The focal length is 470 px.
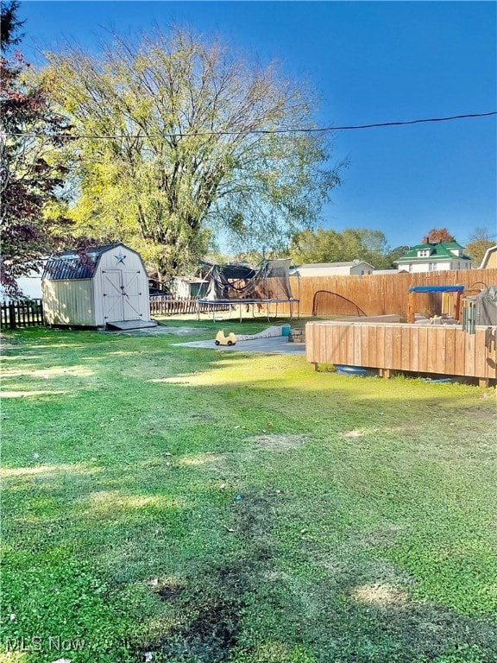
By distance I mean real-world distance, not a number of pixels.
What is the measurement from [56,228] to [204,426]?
10.7 meters

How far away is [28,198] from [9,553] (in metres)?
10.5

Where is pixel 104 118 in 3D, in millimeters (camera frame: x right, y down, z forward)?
(-6002, -8886, 19812)

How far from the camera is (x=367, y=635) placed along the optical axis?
67.7 inches

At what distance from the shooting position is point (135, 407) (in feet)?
16.9

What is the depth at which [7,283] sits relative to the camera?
38.4ft

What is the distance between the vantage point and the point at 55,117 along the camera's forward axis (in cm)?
1206

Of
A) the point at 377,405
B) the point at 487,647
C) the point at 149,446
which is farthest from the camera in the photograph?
the point at 377,405

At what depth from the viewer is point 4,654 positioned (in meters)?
1.65

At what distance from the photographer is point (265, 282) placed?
18.1 m

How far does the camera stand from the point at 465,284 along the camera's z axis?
17.3 meters

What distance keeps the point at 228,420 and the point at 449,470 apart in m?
2.09

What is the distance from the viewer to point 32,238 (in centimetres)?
1133

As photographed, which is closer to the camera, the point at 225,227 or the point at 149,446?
the point at 149,446

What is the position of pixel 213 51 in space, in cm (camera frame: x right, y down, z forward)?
(-146, -1167, 1977)

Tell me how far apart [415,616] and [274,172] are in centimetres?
2000

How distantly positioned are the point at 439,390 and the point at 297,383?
5.93 ft

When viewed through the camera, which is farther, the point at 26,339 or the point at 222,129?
the point at 222,129

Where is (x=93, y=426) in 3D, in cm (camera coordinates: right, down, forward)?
(-145, 89, 443)

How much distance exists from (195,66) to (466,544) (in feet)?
69.9

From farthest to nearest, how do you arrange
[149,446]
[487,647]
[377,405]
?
[377,405] > [149,446] > [487,647]

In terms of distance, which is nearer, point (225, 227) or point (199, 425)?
point (199, 425)

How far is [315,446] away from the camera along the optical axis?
12.6 ft
